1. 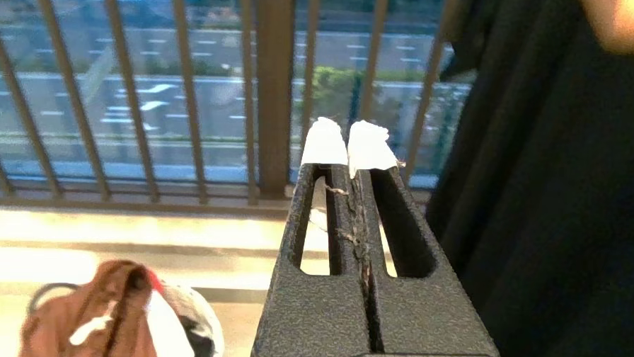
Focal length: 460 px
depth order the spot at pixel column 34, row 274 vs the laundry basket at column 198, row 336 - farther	the spot at pixel column 34, row 274
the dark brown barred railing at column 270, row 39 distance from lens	90cm
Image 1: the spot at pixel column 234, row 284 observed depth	130cm
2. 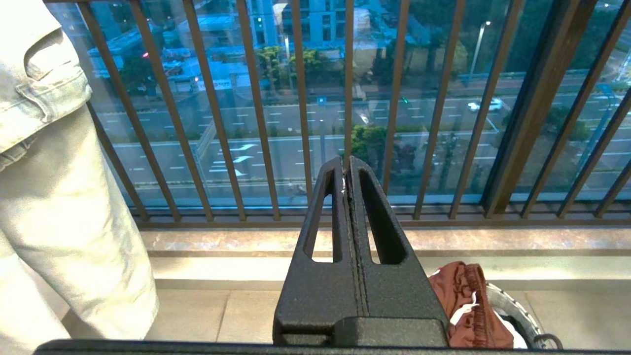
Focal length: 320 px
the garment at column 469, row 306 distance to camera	77cm
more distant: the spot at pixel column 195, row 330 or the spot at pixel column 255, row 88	the spot at pixel column 195, row 330
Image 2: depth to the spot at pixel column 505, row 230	115cm
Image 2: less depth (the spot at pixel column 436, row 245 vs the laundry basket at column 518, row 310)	the laundry basket at column 518, row 310
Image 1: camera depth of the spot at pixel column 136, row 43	92cm
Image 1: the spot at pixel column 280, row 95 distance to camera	100cm
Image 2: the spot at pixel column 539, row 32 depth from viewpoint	79cm
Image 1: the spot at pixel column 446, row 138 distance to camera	110cm
